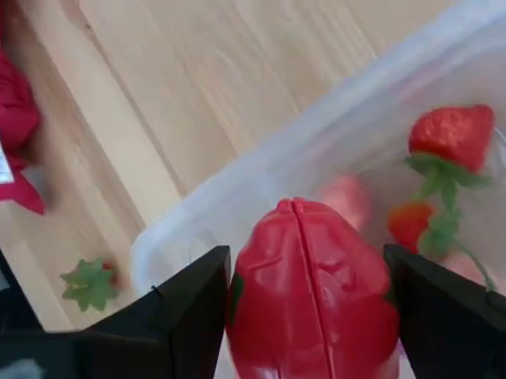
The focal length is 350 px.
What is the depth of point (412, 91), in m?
0.167
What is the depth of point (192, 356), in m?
0.071
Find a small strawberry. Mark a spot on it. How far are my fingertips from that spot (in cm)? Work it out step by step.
Where the fingertips would meet: at (306, 259), depth ≈ 10.9 cm
Small strawberry: at (450, 134), depth ≈ 13.6 cm
Forward = object depth - fingertip depth = 13.6 - 10.9 = 2.7 cm
Right of the fingertips ≈ 5.9 cm
Down from the fingertips ≈ -4.3 cm
Straight-line distance = √(forward² + right² + down²) = √(2.7² + 5.9² + (-4.3)²) = 7.8 cm
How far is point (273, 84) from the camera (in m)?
0.195
